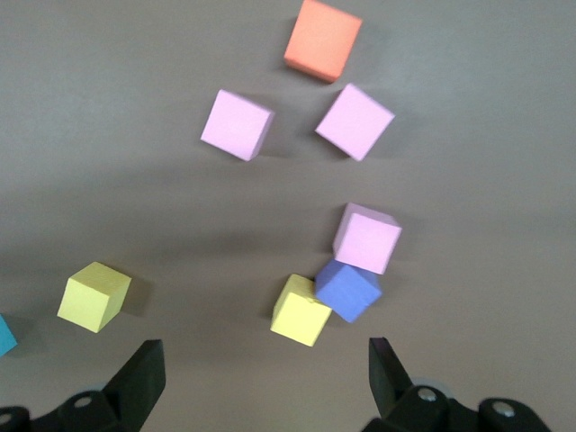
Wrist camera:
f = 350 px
<question>400mm forward along the gripper axis — would that still leave it short of the yellow block at (299, 317)?</question>
<answer>Nope.</answer>
<question>How far away is the orange block at (325, 31) from the hand's fingertips, in millimetres?</question>
<answer>317</answer>
<question>What is the depth gap between the gripper fingertips and the pink block at (356, 121), along the approach direction only, in millimetres?</question>
<answer>223</answer>
<question>Are the gripper fingertips closer than 140mm to the pink cube at (369, 233)?</question>
<answer>Nope.</answer>
